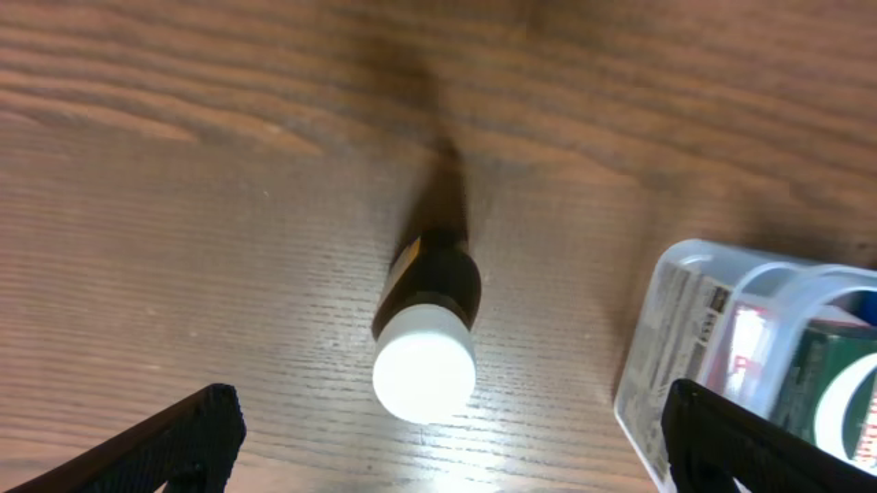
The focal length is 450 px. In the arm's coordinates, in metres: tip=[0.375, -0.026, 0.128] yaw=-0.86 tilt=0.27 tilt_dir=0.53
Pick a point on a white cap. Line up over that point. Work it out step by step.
White cap: pixel (425, 360)
Where the gripper would land: (433, 353)
Gap right in the picture ≈ -0.003 m
Gap up in the picture ≈ -0.002 m
Picture right, in the arm's axes = (cos(yaw), sin(yaw)) = (cos(-0.86), sin(-0.86)) = (0.652, -0.758)
Picture up, in the arm's axes = (-sin(yaw), cos(yaw)) = (0.758, 0.652)
Move = gap right * picture right + gap up * picture up = -0.003 * (0.652, -0.758) + (-0.002) * (0.758, 0.652) = (-0.003, 0.001) m
Goal = tip + move = (0.375, -0.026) + (-0.003, 0.001) = (0.372, -0.025) m
Length of the move = sqrt((-0.003)^2 + 0.001^2) = 0.003 m
Already lined up (within 0.02 m)? 0.003 < 0.02, so yes
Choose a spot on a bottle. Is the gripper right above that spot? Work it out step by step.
Bottle: pixel (428, 307)
Where the gripper would land: (433, 353)
Gap right in the picture ≈ -0.002 m
Gap up in the picture ≈ 0.008 m
Picture right, in the arm's axes = (cos(yaw), sin(yaw)) = (cos(-0.86), sin(-0.86)) = (0.652, -0.758)
Picture up, in the arm's axes = (-sin(yaw), cos(yaw)) = (0.758, 0.652)
Move = gap right * picture right + gap up * picture up = -0.002 * (0.652, -0.758) + 0.008 * (0.758, 0.652) = (0.005, 0.007) m
Goal = tip + move = (0.375, -0.026) + (0.005, 0.007) = (0.380, -0.019) m
Length of the move = sqrt(0.005^2 + 0.007^2) = 0.009 m
Lined up (within 0.02 m)? 0.009 < 0.02, so yes
